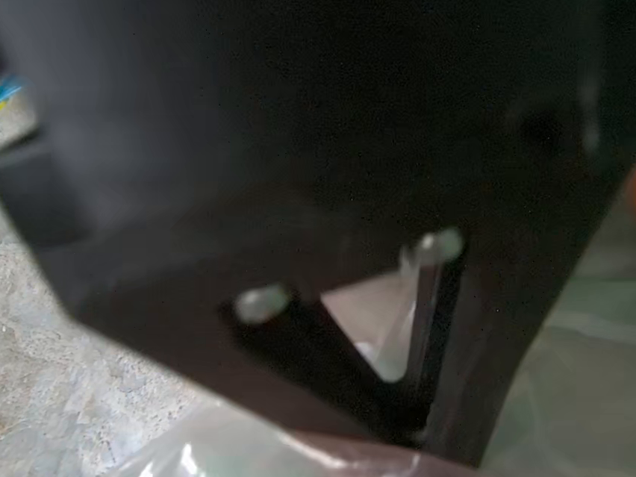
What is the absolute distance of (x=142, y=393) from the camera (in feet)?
0.556

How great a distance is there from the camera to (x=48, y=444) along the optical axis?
0.167 meters

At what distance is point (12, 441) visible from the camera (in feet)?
0.559

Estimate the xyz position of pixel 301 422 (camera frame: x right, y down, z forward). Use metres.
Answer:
(-0.002, 0.028, 0.079)

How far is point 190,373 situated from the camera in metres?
0.063

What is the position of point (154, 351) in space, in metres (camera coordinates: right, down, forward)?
(-0.019, 0.012, 0.059)

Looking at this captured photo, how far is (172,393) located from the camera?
0.167 meters

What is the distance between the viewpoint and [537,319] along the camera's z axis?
67 millimetres

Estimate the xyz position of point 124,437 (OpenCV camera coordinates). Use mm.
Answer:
(-61, 60, 162)

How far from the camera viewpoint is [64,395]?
0.176 metres

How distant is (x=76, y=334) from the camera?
7.46 inches

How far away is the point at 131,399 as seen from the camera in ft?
0.554
